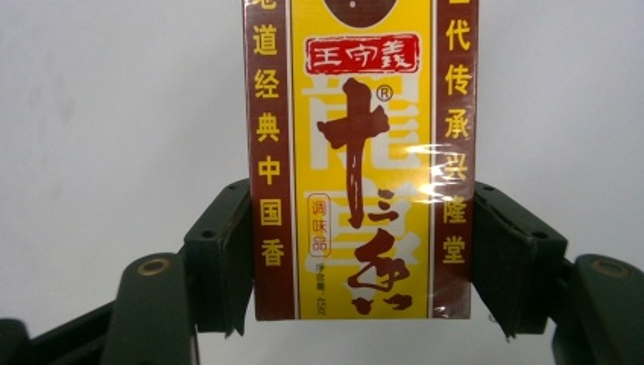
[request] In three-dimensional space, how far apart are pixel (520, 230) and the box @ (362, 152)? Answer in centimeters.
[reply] ~3.6 centimeters
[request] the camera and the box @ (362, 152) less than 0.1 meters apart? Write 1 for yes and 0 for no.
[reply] 1
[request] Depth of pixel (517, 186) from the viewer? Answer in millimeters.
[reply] Around 160 millimeters.
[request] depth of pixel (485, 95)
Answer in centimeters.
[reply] Somewhere near 17.0 centimeters.
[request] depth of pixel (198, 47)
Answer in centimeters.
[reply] The camera is 20.8 centimeters from pixel (198, 47).
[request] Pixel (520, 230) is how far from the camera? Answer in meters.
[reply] Estimated at 0.065 meters.
